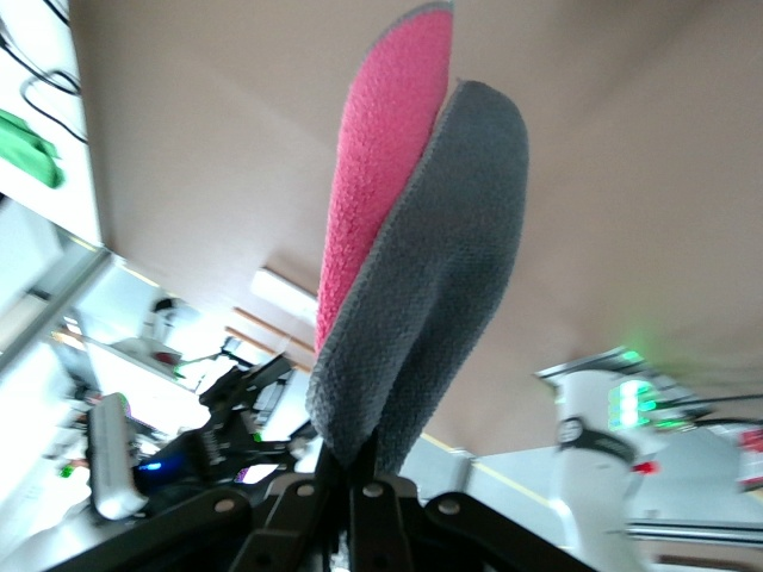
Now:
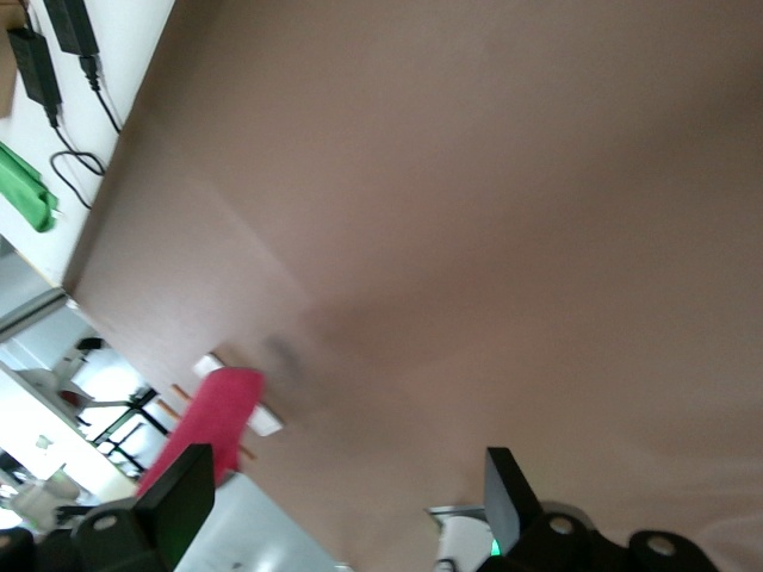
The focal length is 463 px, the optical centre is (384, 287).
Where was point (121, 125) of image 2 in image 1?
[66, 13]
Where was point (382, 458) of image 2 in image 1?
hidden
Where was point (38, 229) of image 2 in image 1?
[52, 186]
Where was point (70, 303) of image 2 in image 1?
[117, 260]
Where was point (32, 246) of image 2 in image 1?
[56, 207]
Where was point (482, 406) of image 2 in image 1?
[585, 233]
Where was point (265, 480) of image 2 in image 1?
hidden
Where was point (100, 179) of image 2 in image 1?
[80, 100]
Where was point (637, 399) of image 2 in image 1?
out of view
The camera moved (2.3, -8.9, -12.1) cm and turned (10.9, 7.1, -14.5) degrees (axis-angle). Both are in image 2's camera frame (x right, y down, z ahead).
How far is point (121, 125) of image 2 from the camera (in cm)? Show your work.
In image 1: (66, 13)
Lens distortion: small
Corrected for the turn = (66, 13) rotated by (-10.9, -7.1, 14.5) degrees = (84, 30)
Disparity in y = 30 - 125 = -95 px
Pixels from centre = 30 - 287 = -257 px
Depth = (focal length · move down - pixels from centre · move ahead) / disparity = (463 · (-8.9) - (-257) · (-12.1)) / (-95) = (-4120.7 - 3109.7) / (-95) = -7230.4 / (-95) = 76.1 cm
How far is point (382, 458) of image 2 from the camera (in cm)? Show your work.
In image 1: hidden, so can't triangulate
Depth ≈ 94.8 cm
